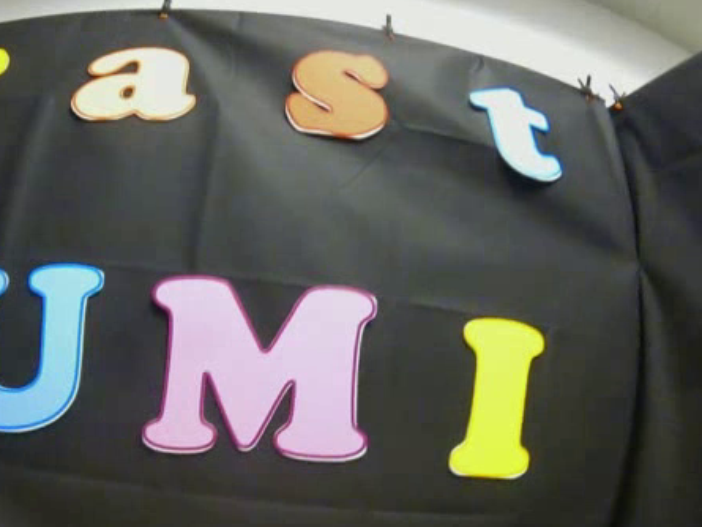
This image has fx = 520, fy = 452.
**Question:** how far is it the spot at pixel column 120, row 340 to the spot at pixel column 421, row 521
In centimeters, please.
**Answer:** about 58.7 cm

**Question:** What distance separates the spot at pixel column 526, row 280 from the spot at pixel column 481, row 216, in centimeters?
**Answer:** about 15.2 cm

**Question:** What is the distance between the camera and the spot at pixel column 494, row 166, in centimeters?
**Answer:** about 100.3 cm

